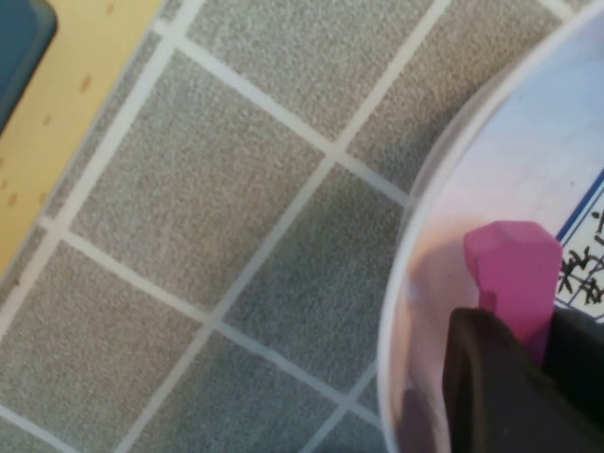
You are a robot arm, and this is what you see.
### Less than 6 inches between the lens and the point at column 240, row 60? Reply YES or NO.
YES.

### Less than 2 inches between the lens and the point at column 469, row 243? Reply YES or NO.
NO.

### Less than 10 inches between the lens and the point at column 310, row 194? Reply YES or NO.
YES.

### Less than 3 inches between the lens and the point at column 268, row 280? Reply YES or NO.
NO.

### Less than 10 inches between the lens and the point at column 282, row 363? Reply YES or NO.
YES.

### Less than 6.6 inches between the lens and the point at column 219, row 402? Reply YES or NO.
YES.

